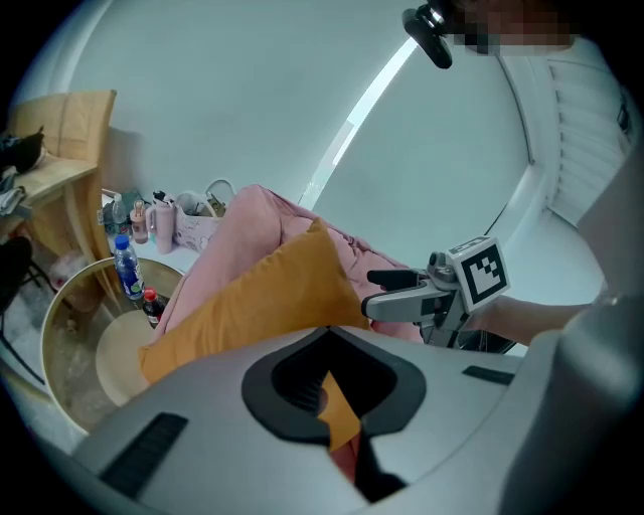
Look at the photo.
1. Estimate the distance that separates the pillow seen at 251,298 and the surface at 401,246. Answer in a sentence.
Measured in 3D, the distance from the pillow seen at 251,298 to the surface at 401,246 is 98.6 cm.
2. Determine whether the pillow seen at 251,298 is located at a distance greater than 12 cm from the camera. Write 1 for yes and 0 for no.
1
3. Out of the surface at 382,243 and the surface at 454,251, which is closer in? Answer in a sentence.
Of the surface at 382,243 and the surface at 454,251, the one in front from the camera's view is the surface at 454,251.
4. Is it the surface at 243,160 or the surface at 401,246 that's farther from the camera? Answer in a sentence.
When the surface at 243,160 and the surface at 401,246 are compared by camera distance, the farther is the surface at 401,246.
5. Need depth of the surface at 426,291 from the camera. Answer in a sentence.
The photo places the surface at 426,291 at a depth of 15.0 cm.
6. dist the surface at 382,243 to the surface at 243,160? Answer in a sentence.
In the real scene, the surface at 382,243 and the surface at 243,160 are separated by 85.4 cm, point to point.
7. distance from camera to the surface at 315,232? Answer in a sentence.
The surface at 315,232 is at a depth of 23.4 cm.
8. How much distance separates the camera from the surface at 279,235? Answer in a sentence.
The photo places the surface at 279,235 at a depth of 33.2 cm.
